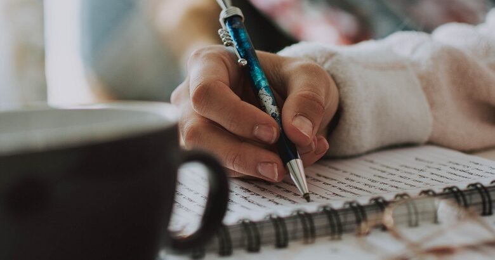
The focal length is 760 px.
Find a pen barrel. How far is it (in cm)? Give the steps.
Position in the image: (260, 84)
Edge pixels: (232, 16), (290, 160)
Size in pixels = sqrt((290 - 232)^2 + (160 - 16)^2) = 155 px
True size: about 8.2 cm
Distance from the camera = focal length * true size / size in pixels = 760 * 8.2 / 155 = 40.2 cm
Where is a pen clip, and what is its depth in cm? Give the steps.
Position in the image: (225, 32)
Edge pixels: (223, 0), (240, 65)
Size in pixels = sqrt((240 - 223)^2 + (65 - 0)^2) = 67 px
True size: about 3.6 cm
Distance from the camera = focal length * true size / size in pixels = 760 * 3.6 / 67 = 40.8 cm
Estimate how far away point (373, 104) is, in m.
0.46
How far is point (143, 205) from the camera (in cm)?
26.7
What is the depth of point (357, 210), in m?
0.32
